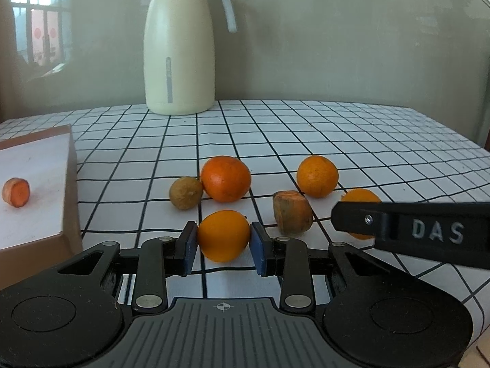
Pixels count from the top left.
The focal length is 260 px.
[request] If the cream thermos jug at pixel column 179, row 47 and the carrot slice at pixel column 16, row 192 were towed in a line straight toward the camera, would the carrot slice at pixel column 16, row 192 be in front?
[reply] yes
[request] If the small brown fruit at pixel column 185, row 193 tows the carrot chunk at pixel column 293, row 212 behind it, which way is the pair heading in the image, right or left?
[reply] left
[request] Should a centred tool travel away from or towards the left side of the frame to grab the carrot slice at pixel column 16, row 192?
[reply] towards
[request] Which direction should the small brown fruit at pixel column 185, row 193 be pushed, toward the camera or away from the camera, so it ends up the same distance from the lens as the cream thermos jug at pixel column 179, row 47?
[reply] away from the camera
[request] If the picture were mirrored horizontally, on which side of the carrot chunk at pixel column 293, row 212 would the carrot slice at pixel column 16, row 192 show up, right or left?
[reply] right
